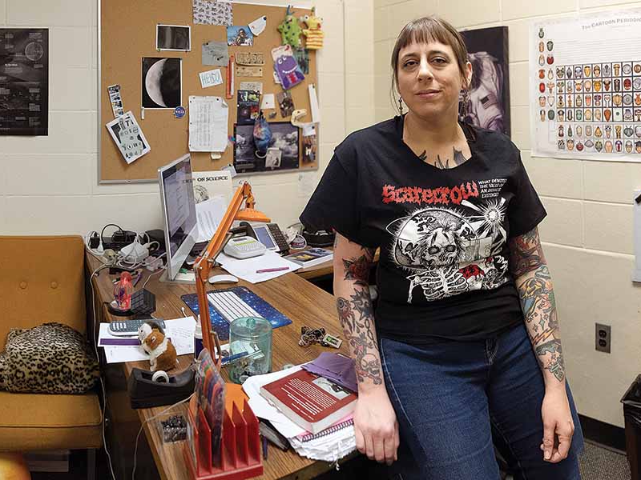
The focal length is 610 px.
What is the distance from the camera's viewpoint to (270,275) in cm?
242

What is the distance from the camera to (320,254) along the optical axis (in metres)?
2.77

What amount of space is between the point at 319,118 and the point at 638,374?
6.37 ft

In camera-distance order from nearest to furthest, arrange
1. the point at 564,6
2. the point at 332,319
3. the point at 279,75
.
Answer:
the point at 332,319, the point at 564,6, the point at 279,75

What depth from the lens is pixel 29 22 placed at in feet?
8.47

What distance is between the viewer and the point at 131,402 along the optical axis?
135 cm

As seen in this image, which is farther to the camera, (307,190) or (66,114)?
(307,190)

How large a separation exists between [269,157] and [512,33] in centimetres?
129

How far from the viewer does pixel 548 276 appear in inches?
58.2

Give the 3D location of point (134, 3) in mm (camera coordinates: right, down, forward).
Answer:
(-842, -1070, 2721)

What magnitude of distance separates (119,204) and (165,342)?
1.45 metres

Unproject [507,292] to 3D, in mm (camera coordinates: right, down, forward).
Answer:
(439, 123, 1435)

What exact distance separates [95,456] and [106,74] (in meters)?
1.63

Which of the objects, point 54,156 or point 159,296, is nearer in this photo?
point 159,296

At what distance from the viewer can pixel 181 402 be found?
136 centimetres

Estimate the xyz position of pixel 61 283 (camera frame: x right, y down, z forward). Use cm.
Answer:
(-112, 19, 260)

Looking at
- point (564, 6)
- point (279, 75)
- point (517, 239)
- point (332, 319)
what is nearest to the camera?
point (517, 239)

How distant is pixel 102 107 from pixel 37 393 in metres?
1.28

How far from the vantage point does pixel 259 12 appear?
302cm

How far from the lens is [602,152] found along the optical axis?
8.19 ft

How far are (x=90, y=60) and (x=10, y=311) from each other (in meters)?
1.15

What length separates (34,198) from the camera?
268cm

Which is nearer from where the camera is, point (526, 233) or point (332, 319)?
point (526, 233)
